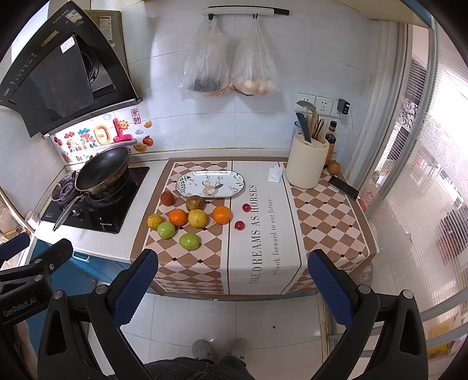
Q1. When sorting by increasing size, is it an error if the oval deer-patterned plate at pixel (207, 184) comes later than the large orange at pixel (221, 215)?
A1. no

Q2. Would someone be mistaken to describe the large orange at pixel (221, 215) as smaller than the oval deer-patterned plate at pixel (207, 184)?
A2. no

